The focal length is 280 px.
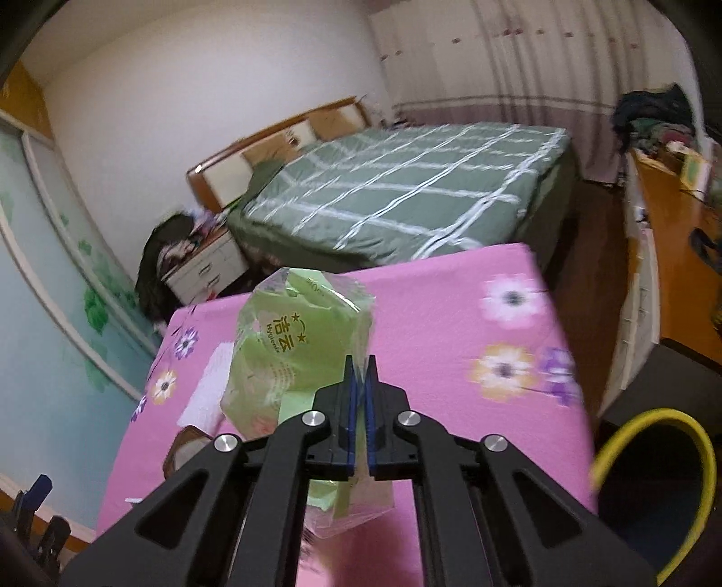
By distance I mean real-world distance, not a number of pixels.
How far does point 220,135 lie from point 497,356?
2490mm

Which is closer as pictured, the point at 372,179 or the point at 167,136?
the point at 372,179

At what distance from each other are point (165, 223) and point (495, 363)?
2.137 m

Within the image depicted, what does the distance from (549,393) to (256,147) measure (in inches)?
96.34

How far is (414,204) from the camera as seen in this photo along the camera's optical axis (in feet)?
3.044

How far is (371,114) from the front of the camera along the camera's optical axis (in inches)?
104.49

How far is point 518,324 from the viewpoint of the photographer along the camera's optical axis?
25.1 centimetres

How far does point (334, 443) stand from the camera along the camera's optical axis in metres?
0.073

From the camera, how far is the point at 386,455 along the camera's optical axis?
0.068m

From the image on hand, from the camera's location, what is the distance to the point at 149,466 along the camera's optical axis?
0.821ft

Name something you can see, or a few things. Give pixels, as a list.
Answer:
- crumpled green-and-clear plastic tissue wrapper (289, 356)

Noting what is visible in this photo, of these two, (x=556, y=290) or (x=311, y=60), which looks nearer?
(x=556, y=290)

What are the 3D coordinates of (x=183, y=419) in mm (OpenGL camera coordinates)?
(-243, -172, -302)

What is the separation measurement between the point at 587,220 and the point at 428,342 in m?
2.076

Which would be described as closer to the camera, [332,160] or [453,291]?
[453,291]

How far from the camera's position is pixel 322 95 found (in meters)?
2.258

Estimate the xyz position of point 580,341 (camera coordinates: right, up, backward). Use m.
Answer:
(0.989, -0.201, -0.925)

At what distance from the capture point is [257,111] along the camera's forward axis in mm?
1950
